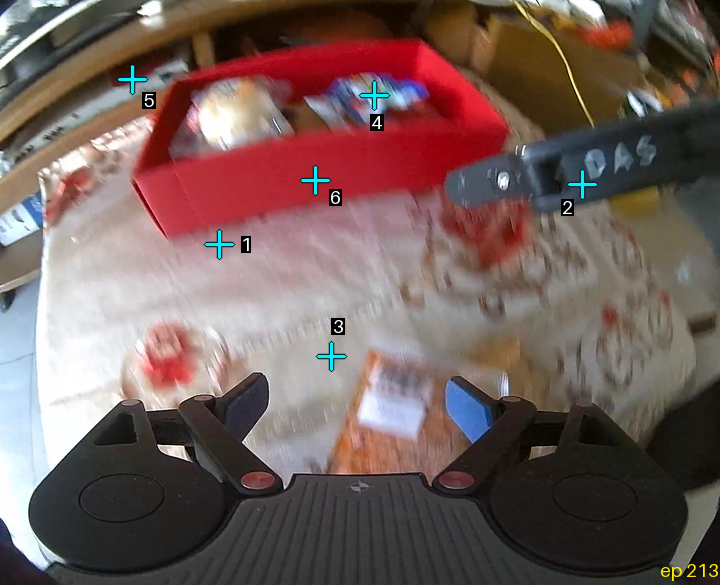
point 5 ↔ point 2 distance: 47.8cm.
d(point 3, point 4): 21.9cm.
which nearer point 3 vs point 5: Point 3.
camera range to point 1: 23.6cm.
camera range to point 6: 22.8cm.
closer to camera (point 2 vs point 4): Point 2.
